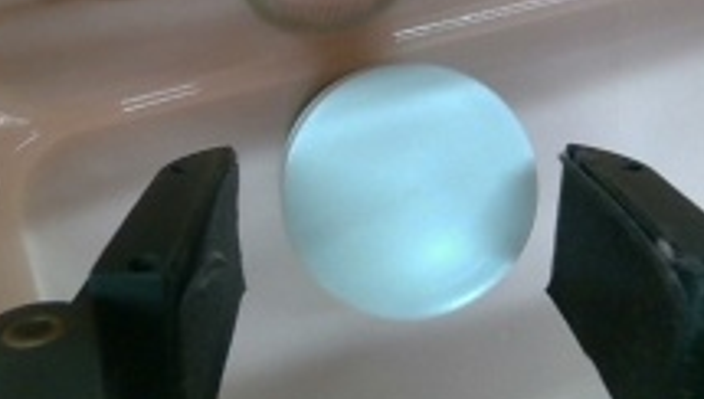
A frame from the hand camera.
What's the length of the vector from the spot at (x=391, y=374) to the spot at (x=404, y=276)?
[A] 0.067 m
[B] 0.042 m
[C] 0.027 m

A

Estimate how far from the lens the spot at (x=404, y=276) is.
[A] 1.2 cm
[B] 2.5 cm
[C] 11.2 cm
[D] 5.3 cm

C

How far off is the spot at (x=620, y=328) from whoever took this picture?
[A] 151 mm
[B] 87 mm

B

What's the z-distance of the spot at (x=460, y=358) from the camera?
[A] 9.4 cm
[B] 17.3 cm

B

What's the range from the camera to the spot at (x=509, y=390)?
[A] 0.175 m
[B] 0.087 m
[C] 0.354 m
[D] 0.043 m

A

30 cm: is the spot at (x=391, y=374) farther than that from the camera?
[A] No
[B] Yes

A

